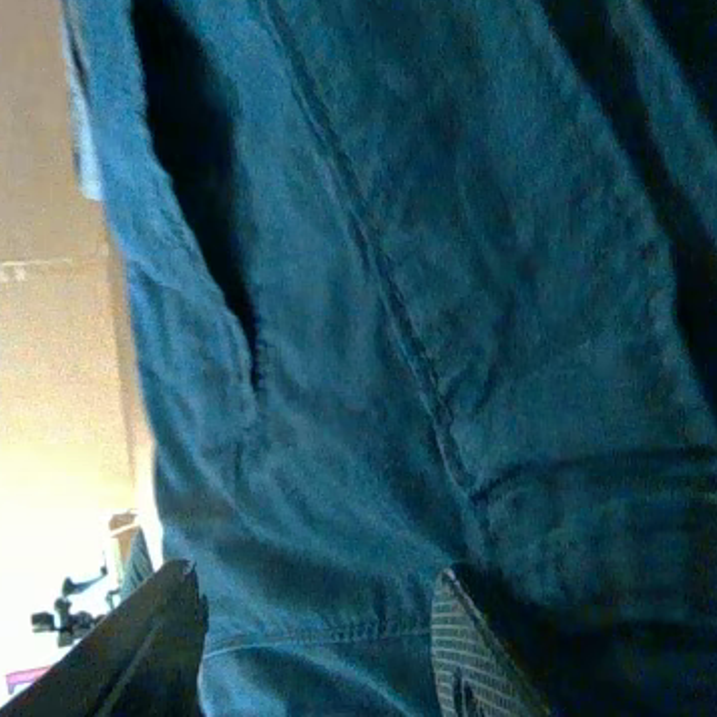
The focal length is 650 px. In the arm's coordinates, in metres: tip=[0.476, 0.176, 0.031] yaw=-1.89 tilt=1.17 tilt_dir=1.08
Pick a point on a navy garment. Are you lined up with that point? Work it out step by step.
Navy garment: at (476, 374)
Where the gripper would land if lowered vertically: (452, 557)
Gap right in the picture ≈ -0.001 m
Gap up in the picture ≈ 0.029 m
Picture right, in the arm's axes = (cos(yaw), sin(yaw)) = (cos(-1.89), sin(-1.89)) = (-0.314, -0.949)
Picture up, in the arm's axes = (-sin(yaw), cos(yaw)) = (0.949, -0.314)
Move = gap right × picture right + gap up × picture up = -0.001 × (-0.314, -0.949) + 0.029 × (0.949, -0.314) = (0.028, -0.008) m
New position = tip + move = (0.476, 0.176) + (0.028, -0.008) = (0.504, 0.168) m
Distance to move = √(0.028² + (-0.008)²) = 0.029 m
Lined up (within 0.02 m)? 0.029 ≥ 0.02, so no
